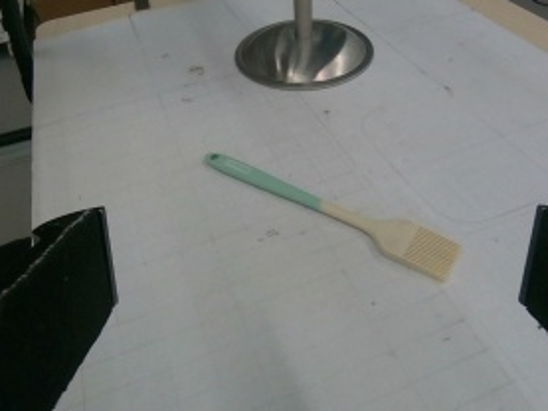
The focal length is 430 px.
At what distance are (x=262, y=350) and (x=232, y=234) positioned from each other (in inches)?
3.48

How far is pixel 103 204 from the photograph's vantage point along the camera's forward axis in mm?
329

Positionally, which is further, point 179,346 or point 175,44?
point 175,44

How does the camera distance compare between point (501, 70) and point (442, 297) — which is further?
point (501, 70)

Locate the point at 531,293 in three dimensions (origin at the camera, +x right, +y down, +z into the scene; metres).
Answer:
(0.052, 0.018, 0.087)

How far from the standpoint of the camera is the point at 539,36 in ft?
1.532

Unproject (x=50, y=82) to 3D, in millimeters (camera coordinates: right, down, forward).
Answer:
(-240, -133, 457)

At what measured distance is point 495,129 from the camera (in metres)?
0.361

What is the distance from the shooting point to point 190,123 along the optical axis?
391 millimetres

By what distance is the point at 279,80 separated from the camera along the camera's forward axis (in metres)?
0.423

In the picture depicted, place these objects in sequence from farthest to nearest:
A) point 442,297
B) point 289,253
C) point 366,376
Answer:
point 289,253
point 442,297
point 366,376

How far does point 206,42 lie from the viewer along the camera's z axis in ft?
1.616

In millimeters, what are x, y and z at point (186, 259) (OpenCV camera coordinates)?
(-59, 37, 290)

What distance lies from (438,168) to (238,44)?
0.268m

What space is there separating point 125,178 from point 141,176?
0.013 m

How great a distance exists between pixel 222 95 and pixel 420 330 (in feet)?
0.928

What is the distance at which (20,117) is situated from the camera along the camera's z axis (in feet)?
4.862

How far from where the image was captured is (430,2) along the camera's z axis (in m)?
0.525

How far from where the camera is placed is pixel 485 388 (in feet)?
0.731

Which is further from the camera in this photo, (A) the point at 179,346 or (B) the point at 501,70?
(B) the point at 501,70

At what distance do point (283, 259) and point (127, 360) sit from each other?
112mm

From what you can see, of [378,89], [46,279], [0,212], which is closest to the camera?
[46,279]

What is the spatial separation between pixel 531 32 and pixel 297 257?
0.400m
